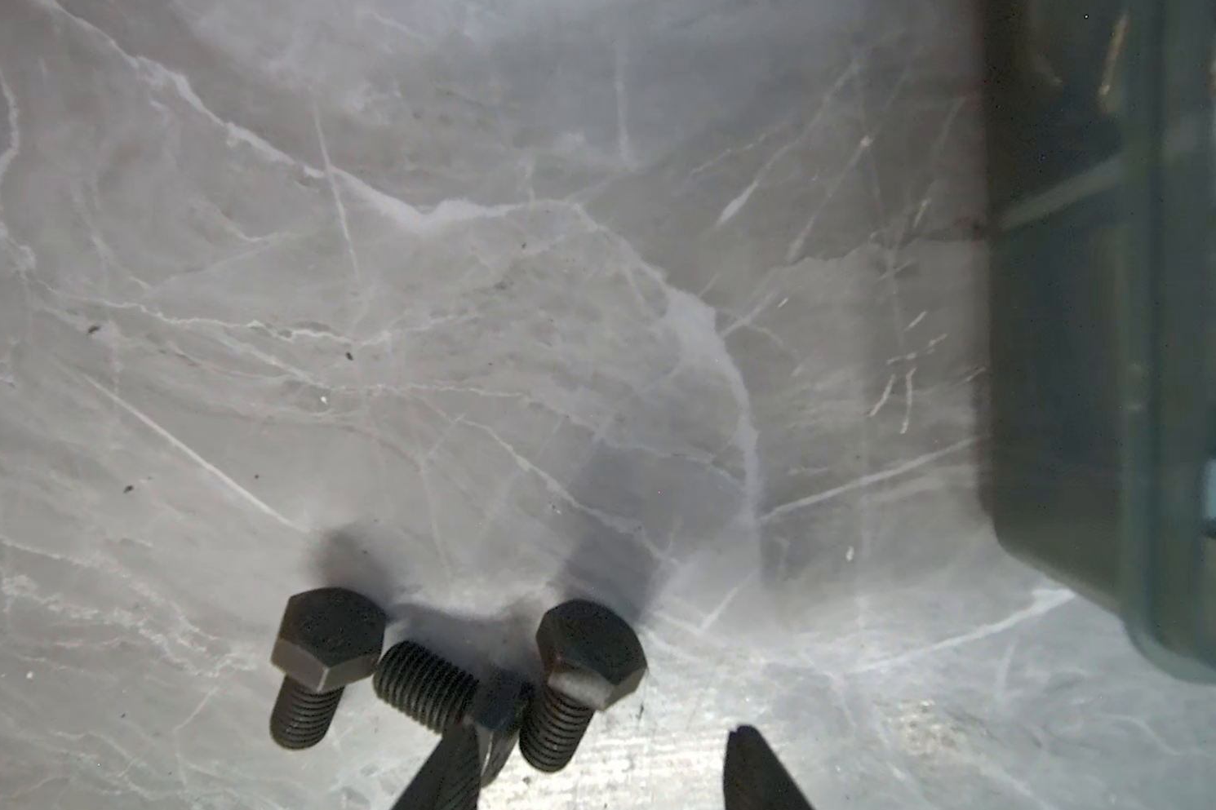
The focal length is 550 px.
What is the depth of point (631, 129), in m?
0.119
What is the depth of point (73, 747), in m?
0.151
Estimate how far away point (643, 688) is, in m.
0.131
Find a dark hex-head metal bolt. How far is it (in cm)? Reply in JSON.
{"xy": [327, 648], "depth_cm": 11.9}
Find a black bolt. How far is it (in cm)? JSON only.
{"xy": [419, 683], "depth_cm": 12.4}
